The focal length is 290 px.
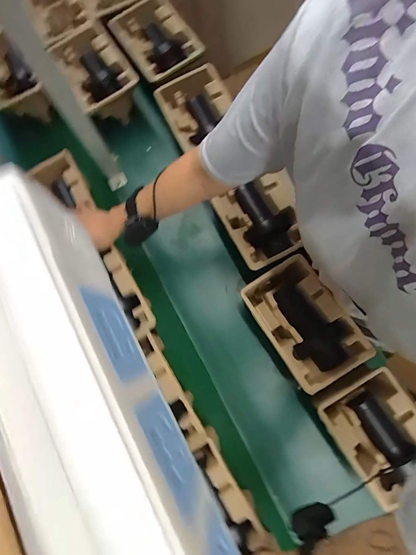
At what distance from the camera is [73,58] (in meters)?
0.696

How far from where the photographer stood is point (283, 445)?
0.794 metres

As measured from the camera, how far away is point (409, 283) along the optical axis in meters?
0.234

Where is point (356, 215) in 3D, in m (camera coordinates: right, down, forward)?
(0.131, -0.054, 0.259)

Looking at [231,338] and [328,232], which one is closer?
[328,232]

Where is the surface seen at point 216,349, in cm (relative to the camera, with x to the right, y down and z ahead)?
(2.8, 23.6, 93.7)

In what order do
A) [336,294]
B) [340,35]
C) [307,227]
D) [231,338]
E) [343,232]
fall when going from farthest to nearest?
[231,338]
[336,294]
[307,227]
[343,232]
[340,35]

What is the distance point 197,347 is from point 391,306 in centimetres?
70.2

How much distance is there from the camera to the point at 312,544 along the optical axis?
15.51 inches

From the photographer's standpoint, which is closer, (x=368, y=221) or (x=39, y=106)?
(x=368, y=221)

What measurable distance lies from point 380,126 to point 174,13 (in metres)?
0.727

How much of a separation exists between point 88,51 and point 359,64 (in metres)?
0.765

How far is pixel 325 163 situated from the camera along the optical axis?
0.258 metres

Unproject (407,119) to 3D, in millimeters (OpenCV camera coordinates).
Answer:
(127, -100, 189)

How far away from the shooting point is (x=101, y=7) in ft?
2.273

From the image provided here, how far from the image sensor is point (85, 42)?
702mm

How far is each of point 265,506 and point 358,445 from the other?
317mm

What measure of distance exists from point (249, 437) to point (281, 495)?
14.6cm

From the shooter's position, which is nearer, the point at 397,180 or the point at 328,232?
the point at 397,180

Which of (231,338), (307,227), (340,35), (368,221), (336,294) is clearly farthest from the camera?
(231,338)

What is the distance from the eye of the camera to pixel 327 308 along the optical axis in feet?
1.793

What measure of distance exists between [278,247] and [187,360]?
18.24 inches

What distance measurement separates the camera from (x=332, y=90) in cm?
22.2
